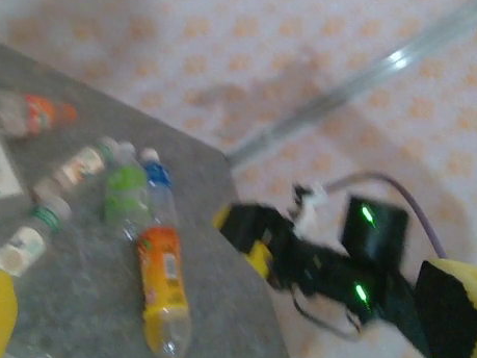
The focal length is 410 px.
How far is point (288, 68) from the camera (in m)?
0.885
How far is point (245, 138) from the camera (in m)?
1.075
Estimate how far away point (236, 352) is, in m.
0.699
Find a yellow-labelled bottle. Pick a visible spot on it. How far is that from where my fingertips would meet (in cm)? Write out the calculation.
Where the fingertips would meet: pixel (213, 280), depth ≈ 9.4 cm
Yellow-labelled bottle: pixel (167, 326), depth ≈ 54.0 cm
Forward = object depth - fingertip depth = 54.0 - 9.4 = 44.6 cm
Right of the fingertips ≈ -5.4 cm
Down from the fingertips ≈ 22.7 cm
Straight-line distance = √(forward² + right² + down²) = √(44.6² + (-5.4)² + 22.7²) = 50.3 cm
